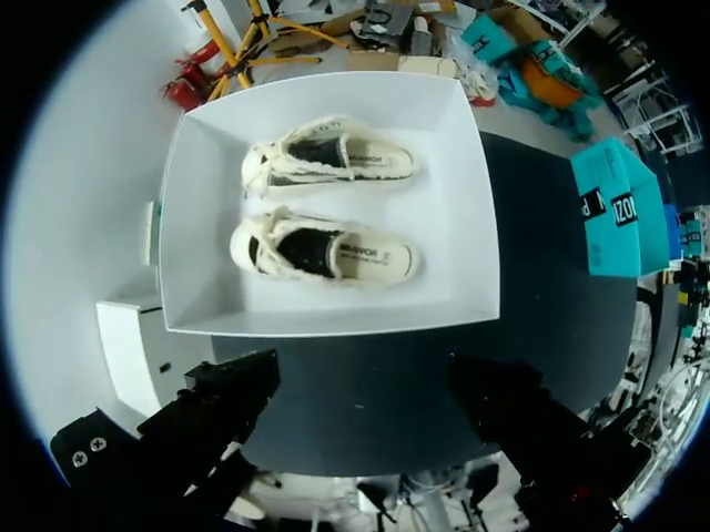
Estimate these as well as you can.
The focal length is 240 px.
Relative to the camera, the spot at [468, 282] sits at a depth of 10.9 inches.
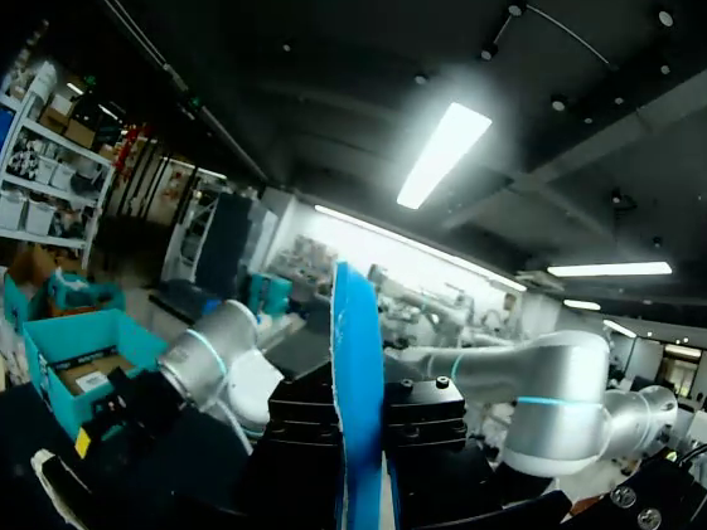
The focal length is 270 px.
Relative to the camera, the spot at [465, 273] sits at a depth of 239.1 inches.
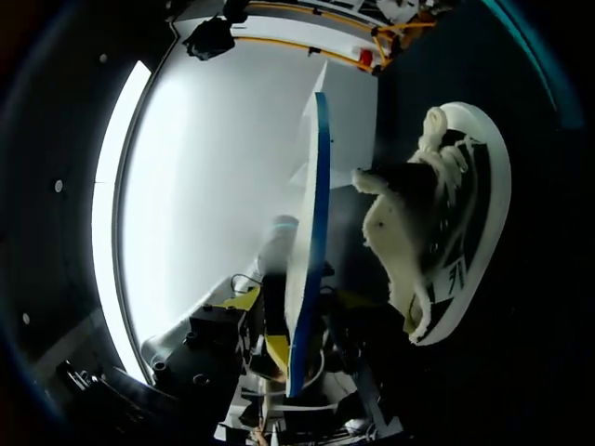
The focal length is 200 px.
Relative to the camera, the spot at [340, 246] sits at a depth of 19.3 inches.
